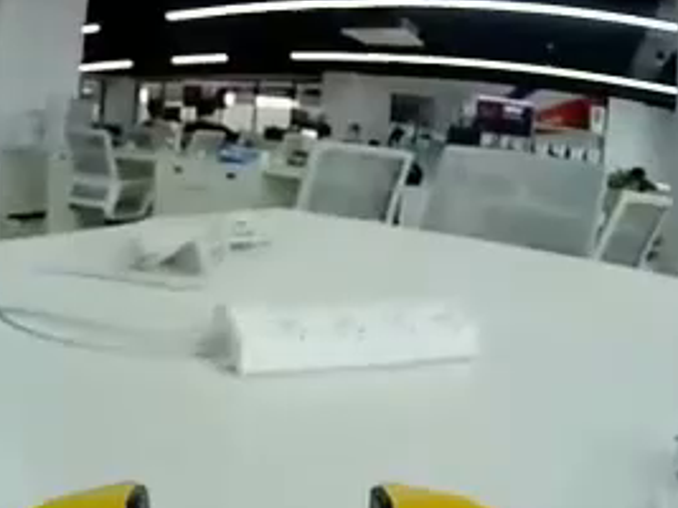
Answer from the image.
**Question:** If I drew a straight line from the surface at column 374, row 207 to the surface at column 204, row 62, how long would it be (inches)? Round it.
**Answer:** Approximately 127 in.

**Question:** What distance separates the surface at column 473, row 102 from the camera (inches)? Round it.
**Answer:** 176 in or so.

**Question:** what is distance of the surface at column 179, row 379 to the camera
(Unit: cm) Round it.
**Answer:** Looks like 33 cm.

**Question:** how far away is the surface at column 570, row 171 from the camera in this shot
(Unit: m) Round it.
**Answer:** 1.13 m.

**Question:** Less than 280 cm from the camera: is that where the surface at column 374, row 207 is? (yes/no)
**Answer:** Yes.

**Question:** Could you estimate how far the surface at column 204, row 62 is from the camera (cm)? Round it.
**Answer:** The depth is 454 cm.

